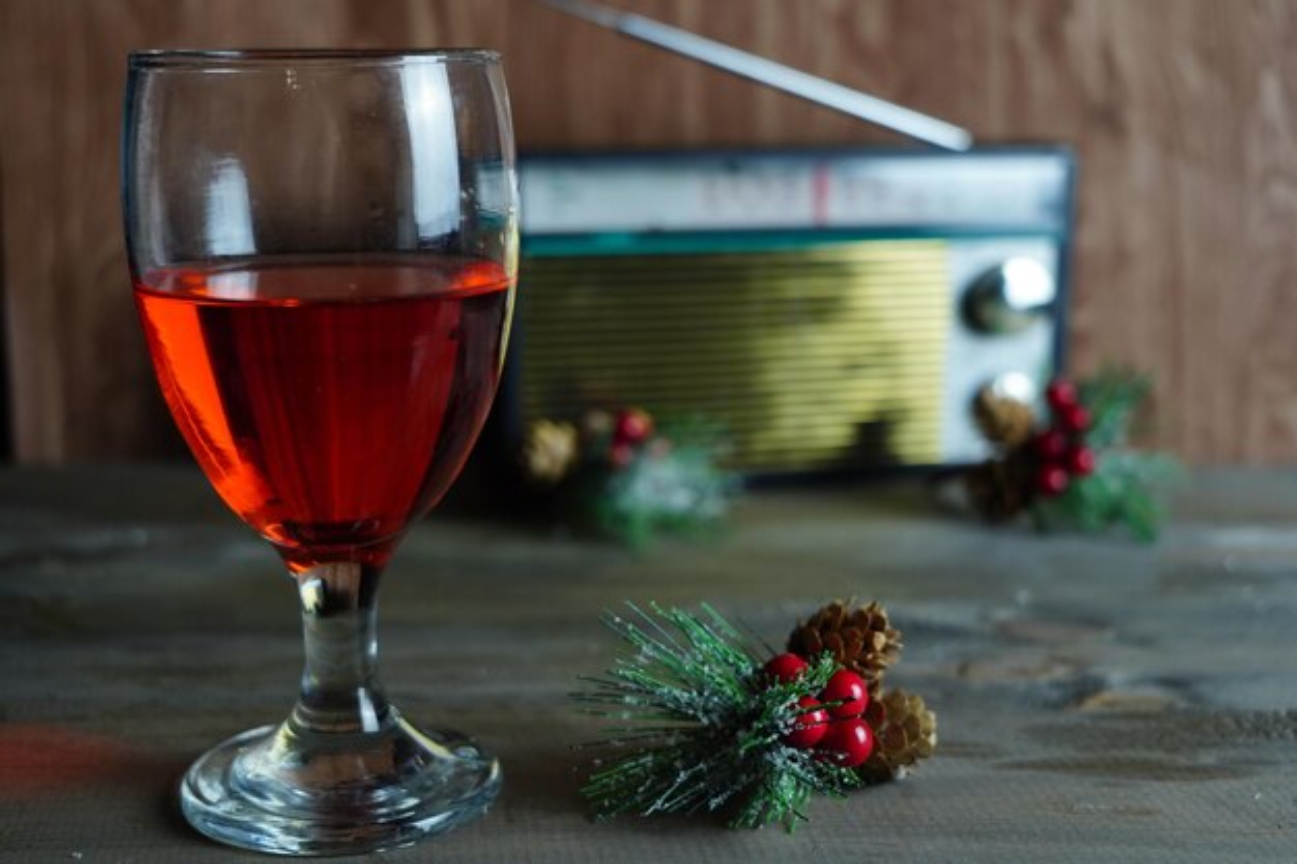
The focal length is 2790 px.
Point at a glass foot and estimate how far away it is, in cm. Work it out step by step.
Pixel: (338, 786)
Edge pixels: (181, 798), (500, 778)
Span in pixels = √((500 − 181)² + (798 − 778)²) = 320 px
Real span ≈ 6.8 cm
Depth = focal length × real span ÷ span in pixels = 2790 × 6.8 ÷ 320 = 59.3 cm
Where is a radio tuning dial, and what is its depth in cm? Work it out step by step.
Pixel: (1010, 297)
Edge pixels: (964, 318), (1053, 276)
Span in pixels = √((1053 − 964)² + (318 − 276)²) = 98 px
Real span ≈ 3.1 cm
Depth = focal length × real span ÷ span in pixels = 2790 × 3.1 ÷ 98 = 88.3 cm
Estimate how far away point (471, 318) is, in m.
0.57
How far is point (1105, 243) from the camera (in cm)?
92.9
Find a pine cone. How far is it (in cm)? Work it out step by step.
Pixel: (850, 639)
Edge pixels: (798, 626), (900, 651)
Span in pixels = √((900 − 798)² + (651 − 626)²) = 105 px
Real span ≈ 2.3 cm
Depth = focal length × real span ÷ span in pixels = 2790 × 2.3 ÷ 105 = 61.1 cm
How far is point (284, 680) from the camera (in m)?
0.68
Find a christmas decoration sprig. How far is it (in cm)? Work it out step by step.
Pixel: (736, 726)
Edge pixels: (574, 697), (931, 746)
Span in pixels = √((931 − 574)² + (746 − 697)²) = 360 px
Real span ≈ 7.7 cm
Depth = focal length × real span ÷ span in pixels = 2790 × 7.7 ÷ 360 = 59.7 cm
